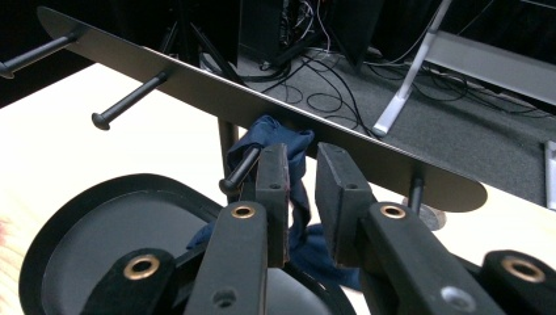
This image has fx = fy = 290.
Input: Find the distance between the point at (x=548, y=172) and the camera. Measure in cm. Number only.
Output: 126
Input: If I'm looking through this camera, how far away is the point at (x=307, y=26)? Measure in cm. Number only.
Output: 166
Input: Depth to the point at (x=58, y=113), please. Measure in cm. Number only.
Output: 39
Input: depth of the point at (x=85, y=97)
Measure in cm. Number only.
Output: 42
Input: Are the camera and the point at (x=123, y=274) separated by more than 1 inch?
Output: Yes
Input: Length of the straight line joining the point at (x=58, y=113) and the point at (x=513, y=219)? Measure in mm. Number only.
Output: 591
